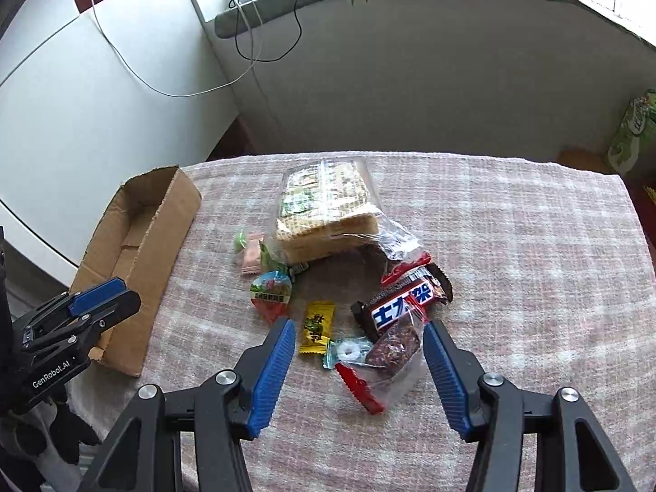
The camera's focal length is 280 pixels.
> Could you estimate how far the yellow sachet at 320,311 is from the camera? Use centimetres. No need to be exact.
It's 23 centimetres away.
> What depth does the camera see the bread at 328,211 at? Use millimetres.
The bread at 328,211 sits about 207 millimetres away.
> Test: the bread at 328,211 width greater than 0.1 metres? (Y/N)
N
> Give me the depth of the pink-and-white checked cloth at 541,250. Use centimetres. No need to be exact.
The depth is 22 centimetres.
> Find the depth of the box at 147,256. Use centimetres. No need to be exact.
It's 24 centimetres away.
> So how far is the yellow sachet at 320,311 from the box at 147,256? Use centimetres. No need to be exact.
Looks like 20 centimetres.
